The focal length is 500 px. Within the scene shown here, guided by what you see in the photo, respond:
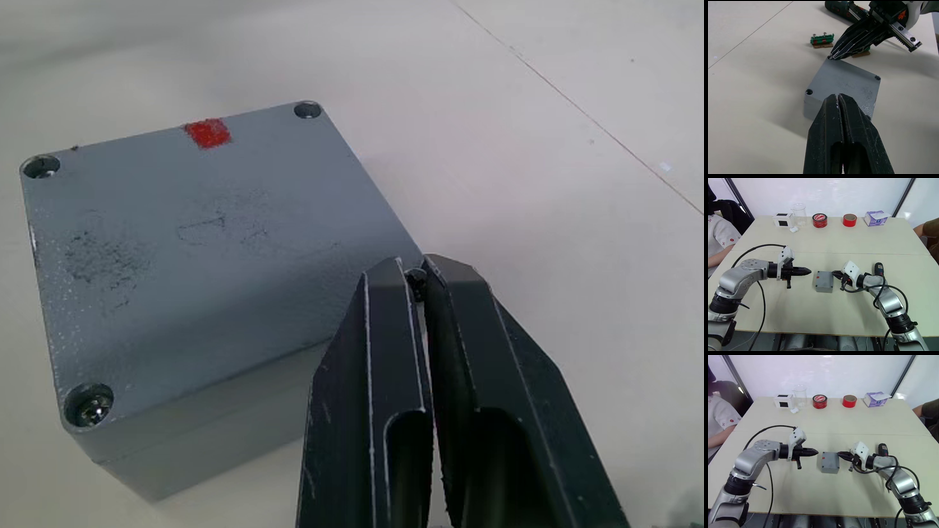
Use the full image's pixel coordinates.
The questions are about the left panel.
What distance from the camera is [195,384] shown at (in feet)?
0.298

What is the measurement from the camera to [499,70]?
255 millimetres

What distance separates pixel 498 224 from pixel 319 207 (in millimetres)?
92

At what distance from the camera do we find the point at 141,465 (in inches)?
4.09

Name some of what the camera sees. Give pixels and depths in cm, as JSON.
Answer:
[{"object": "lid", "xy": [195, 235], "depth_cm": 11.0}]

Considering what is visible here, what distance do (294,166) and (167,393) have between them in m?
0.063

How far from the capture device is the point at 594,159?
0.219 metres

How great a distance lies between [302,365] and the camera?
101mm

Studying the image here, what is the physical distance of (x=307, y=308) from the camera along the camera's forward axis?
0.332ft

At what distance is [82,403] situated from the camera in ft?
0.295

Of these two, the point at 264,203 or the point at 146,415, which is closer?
the point at 146,415

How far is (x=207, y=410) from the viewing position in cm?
9.8

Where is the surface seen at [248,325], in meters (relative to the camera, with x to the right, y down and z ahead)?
(-0.020, 0.012, 0.098)

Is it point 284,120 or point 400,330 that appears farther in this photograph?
point 284,120

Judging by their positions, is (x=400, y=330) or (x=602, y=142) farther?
(x=602, y=142)

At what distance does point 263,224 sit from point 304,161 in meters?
0.024

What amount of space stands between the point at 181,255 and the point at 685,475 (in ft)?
0.480

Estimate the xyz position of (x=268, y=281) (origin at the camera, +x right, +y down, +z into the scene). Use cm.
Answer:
(-1.7, 0.3, 10.5)
